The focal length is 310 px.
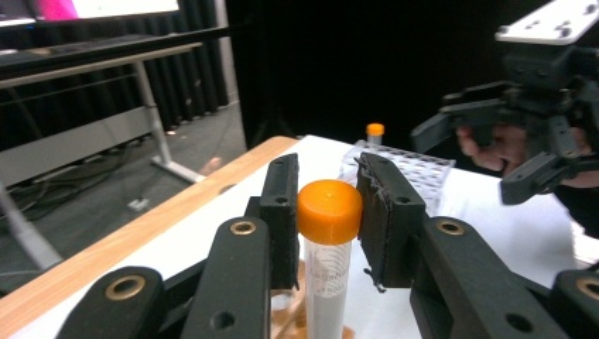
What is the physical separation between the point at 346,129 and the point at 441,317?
50.62 inches

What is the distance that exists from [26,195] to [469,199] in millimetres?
2112

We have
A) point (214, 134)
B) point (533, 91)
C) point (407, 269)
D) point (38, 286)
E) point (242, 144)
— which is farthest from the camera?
point (214, 134)

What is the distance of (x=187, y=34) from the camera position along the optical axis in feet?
3.949

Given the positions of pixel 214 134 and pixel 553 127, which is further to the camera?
pixel 214 134

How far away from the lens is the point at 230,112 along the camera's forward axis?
271.4cm

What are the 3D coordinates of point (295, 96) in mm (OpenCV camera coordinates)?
(-11, -354, 1491)

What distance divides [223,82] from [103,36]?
1034 millimetres

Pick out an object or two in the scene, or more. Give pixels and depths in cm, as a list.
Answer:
- cap (328, 211): 8.7 cm

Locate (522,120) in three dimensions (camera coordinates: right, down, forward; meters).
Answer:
(0.191, -0.042, 0.259)

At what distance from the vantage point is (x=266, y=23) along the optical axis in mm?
1399

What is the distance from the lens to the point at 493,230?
432mm

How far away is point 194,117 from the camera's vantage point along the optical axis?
8.300ft

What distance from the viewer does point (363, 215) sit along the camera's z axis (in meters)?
0.093

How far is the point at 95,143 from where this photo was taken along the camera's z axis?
1572 mm

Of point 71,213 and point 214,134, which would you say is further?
point 214,134

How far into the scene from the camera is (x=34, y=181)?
173.7cm

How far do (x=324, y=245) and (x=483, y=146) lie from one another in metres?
0.273
